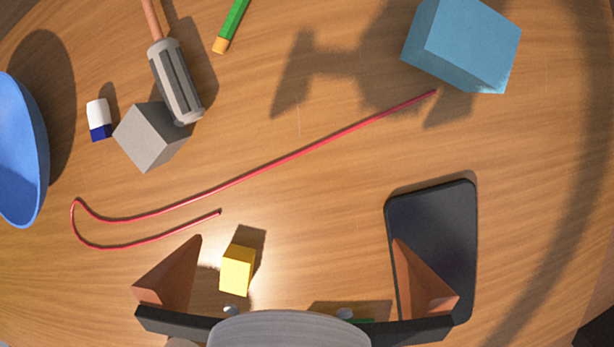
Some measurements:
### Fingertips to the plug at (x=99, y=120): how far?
16.7 cm.

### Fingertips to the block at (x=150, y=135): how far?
10.5 cm.

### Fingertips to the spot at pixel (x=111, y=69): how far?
18.7 cm.

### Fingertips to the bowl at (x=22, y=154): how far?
30.5 cm.

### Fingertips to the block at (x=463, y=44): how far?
13.0 cm.

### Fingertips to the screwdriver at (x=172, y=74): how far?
12.1 cm.

